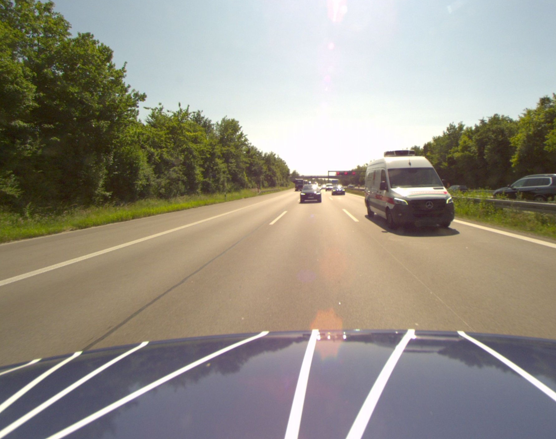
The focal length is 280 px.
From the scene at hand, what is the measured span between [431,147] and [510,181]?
29.9 metres

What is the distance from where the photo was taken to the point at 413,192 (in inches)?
441

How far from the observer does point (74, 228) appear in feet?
44.5

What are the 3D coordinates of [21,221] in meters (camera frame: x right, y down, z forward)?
(-11.07, -0.03, 14.19)

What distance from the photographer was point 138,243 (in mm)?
9920

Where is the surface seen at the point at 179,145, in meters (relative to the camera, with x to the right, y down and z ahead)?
(-11.04, -8.71, 33.84)

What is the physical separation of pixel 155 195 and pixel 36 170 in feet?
32.7

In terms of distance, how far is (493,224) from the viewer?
9488 mm

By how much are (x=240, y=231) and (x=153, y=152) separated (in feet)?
62.7

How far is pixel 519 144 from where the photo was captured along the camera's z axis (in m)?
36.3

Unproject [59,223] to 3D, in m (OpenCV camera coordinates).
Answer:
(-10.53, 0.07, 15.62)

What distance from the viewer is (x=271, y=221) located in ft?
44.8

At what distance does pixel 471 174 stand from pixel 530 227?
165ft

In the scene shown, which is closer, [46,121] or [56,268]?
[56,268]

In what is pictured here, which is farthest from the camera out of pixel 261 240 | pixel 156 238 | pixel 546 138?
pixel 546 138

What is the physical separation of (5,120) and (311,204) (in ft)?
59.4

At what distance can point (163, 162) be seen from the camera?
2595 centimetres

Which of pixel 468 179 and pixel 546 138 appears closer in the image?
pixel 546 138

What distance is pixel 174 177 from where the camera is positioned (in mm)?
28851

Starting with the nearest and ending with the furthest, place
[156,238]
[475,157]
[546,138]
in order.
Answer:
[156,238], [546,138], [475,157]

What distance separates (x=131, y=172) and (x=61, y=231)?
1004cm

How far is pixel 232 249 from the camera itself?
8067 millimetres

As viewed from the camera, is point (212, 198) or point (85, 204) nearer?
point (85, 204)
